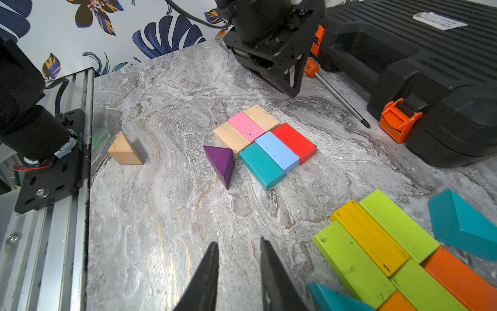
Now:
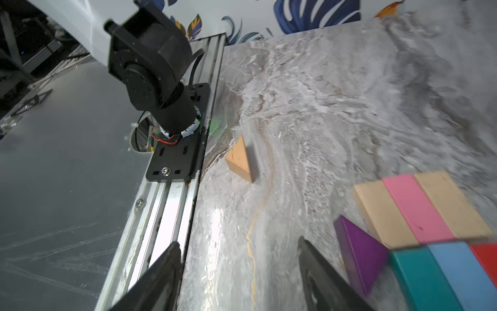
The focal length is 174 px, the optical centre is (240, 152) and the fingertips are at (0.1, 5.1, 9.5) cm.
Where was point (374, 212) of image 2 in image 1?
[226, 138]
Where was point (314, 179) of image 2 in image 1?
[190, 140]
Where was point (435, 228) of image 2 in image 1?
[256, 132]
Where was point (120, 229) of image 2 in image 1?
out of view
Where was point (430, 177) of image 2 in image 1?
[251, 109]
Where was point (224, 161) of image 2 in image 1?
[113, 160]
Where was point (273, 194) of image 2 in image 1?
[162, 163]
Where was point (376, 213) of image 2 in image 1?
[227, 137]
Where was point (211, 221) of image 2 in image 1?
[109, 209]
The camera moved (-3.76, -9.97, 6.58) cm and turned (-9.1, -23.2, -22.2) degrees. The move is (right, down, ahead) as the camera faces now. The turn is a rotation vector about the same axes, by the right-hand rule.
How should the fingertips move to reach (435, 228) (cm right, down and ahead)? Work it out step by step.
In image 1: (256, 132)
Lens distortion: small
Without the rotation = (256, 132) rotated by (9.1, 23.2, 22.2) degrees = (348, 123)
Disparity in y = 123 − 228 = -105 px
Pixels from centre = 123 − 152 = -29 px
Depth = (focal length × move down − pixels from centre × move ahead) ÷ disparity = (174 × (-9.97) − (-29) × 6.58) ÷ (-105) = (-1734.78 − (-190.82)) ÷ (-105) = -1543.96 ÷ (-105) = 14.7 cm
Right of the camera ≈ 16.5 cm
Down from the camera ≈ 6.1 cm
From the fingertips = (right, down, depth) − fingertips = (16.5, 6.1, 14.7) − (0.1, 5.1, 9.5) = (16.4, 1.0, 5.2) cm
Would the fingertips close on that exact spot? no
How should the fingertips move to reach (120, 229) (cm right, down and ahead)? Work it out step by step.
In image 1: out of view, so can't triangulate
Estimated depth ≈ 22.4 cm
Right of the camera ≈ -15.5 cm
Down from the camera ≈ 9.3 cm
From the fingertips = (right, down, depth) − fingertips = (-15.5, 9.3, 22.4) − (0.1, 5.1, 9.5) = (-15.6, 4.2, 12.9) cm
Would the fingertips close on that exact spot? no
